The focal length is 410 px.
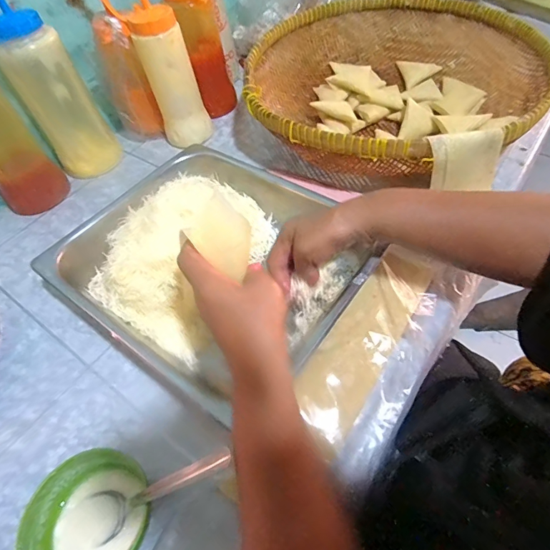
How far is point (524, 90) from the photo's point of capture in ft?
1.85

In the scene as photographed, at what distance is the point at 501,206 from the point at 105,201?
1.706 ft

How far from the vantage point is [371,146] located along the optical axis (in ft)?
1.49

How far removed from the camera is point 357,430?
1.188 ft

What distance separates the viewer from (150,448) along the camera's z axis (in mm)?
392

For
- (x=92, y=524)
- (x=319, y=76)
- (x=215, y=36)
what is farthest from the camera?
(x=319, y=76)

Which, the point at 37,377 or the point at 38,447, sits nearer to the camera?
the point at 38,447

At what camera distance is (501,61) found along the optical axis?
0.62m

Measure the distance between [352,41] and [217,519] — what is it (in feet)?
2.47

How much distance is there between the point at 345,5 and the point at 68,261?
62.2 cm

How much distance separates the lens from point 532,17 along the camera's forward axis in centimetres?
77.2

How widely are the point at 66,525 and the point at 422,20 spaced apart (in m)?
0.85

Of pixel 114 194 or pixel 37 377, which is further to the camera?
pixel 114 194

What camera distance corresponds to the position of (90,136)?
0.62 metres

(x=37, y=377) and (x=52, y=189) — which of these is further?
(x=52, y=189)

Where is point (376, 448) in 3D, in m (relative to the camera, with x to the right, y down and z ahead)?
(0.088, 0.148, 0.355)

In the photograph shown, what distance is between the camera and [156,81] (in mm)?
586

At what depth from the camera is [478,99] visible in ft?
2.01

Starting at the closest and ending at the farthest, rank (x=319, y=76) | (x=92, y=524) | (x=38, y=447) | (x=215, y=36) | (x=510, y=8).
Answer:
(x=92, y=524)
(x=38, y=447)
(x=215, y=36)
(x=319, y=76)
(x=510, y=8)

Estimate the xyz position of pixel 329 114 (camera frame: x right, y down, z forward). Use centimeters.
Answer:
(8.5, -24.8, 61.2)

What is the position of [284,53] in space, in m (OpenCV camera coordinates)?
(0.017, -0.376, 0.669)

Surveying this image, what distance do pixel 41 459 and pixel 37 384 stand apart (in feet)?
0.26

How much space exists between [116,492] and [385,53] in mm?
772
